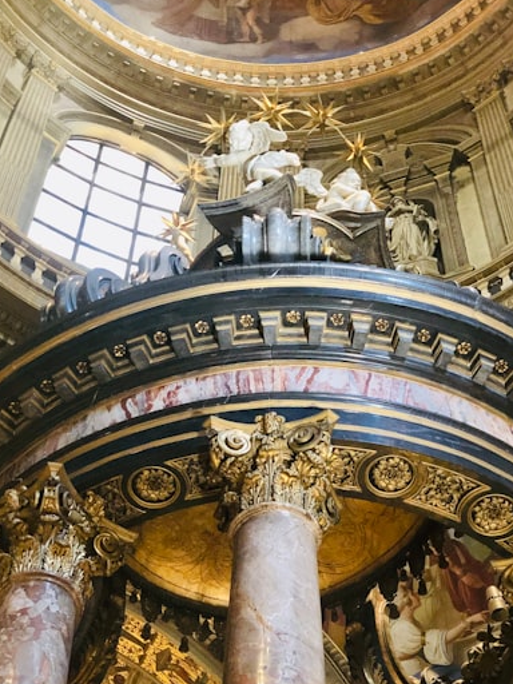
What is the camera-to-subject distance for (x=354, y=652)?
865cm

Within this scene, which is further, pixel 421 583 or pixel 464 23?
pixel 464 23

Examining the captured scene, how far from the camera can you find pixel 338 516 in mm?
6728

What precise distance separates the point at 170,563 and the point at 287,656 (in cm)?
285

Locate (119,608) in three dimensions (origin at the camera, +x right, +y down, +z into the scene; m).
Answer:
(-0.98, 1.90, 8.07)

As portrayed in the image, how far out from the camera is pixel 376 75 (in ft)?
59.0

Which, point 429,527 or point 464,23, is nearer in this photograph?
point 429,527

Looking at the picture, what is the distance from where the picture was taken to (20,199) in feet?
46.5

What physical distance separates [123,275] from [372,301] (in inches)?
327

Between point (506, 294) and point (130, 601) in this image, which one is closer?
point (130, 601)

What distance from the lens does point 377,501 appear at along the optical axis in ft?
23.2

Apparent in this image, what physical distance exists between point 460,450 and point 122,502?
213 cm

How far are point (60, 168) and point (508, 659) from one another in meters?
10.3

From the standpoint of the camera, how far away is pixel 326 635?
10.8m

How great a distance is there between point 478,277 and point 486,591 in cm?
452

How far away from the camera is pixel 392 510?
8210 millimetres

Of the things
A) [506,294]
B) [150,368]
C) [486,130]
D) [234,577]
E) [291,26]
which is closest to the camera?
[234,577]

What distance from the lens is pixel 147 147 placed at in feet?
56.3

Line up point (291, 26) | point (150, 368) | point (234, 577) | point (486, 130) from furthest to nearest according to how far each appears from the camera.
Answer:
point (291, 26), point (486, 130), point (150, 368), point (234, 577)

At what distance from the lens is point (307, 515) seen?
6314mm

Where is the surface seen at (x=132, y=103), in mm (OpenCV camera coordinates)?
(-1911, -3690, 17308)

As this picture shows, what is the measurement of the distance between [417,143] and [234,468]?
37.5ft

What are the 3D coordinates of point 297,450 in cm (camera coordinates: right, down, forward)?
(24, 63, 652)
